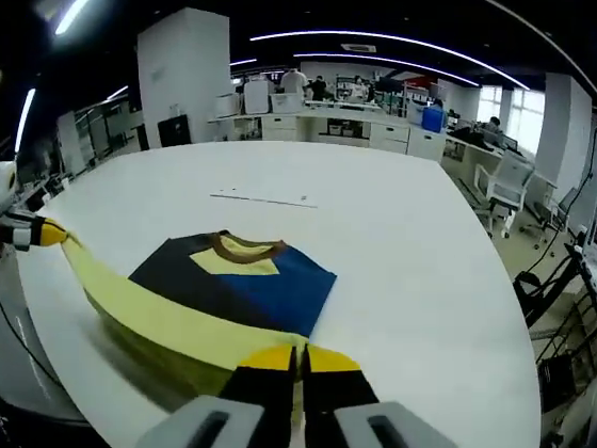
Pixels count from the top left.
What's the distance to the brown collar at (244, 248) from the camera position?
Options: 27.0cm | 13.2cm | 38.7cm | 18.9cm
38.7cm
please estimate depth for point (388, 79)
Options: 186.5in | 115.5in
186.5in
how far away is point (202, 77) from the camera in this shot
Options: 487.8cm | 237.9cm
237.9cm
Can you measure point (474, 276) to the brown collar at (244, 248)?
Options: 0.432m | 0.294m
0.432m
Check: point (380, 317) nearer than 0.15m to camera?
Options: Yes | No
No
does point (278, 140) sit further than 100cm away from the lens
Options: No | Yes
Yes
